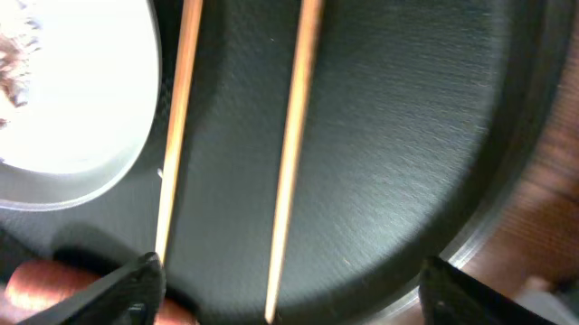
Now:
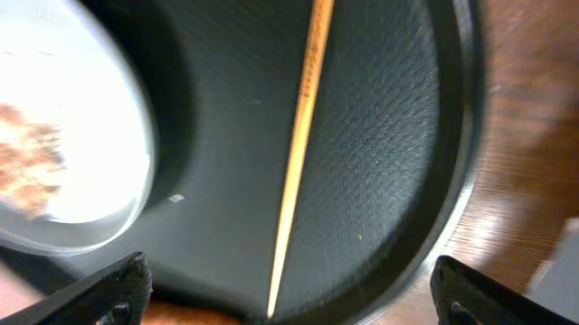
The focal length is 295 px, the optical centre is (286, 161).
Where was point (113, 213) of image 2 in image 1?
[77, 173]
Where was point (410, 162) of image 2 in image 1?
[423, 205]
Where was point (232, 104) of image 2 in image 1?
[262, 93]
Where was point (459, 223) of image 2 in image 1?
hidden
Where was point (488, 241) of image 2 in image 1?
hidden
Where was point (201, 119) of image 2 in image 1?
[221, 99]
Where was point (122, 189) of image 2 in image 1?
[99, 148]
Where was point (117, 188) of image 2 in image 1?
[93, 145]
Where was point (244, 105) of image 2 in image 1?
[276, 99]
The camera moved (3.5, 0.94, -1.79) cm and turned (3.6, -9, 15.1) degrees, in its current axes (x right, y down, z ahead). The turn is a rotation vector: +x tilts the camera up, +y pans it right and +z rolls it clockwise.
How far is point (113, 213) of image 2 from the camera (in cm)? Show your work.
In image 1: (77, 173)
Lens distortion: small
Without the rotation = (77, 173) rotated by (-3.6, 9, -15.1) degrees = (150, 234)
Disparity in x = 150 - 113 = 37 px
Pixels from centre = 150 - 286 = -136 px
Depth = (focal length * move right - pixels from centre * move ahead) / disparity = (295 * 3.5 - (-136) * (-1.79)) / 37 = (1032.5 - 243.44) / 37 = 789.06 / 37 = 21.3 cm
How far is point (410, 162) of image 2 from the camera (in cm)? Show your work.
In image 1: (423, 205)
Lens distortion: small
Without the rotation = (423, 205) rotated by (-3.6, 9, -15.1) degrees = (496, 181)
Disparity in x = 496 - 410 = 86 px
Pixels from centre = 496 - 286 = 210 px
Depth = (focal length * move right - pixels from centre * move ahead) / disparity = (295 * 3.5 - 210 * (-1.79)) / 86 = (1032.5 - (-375.9)) / 86 = 1408.4 / 86 = 16.4 cm
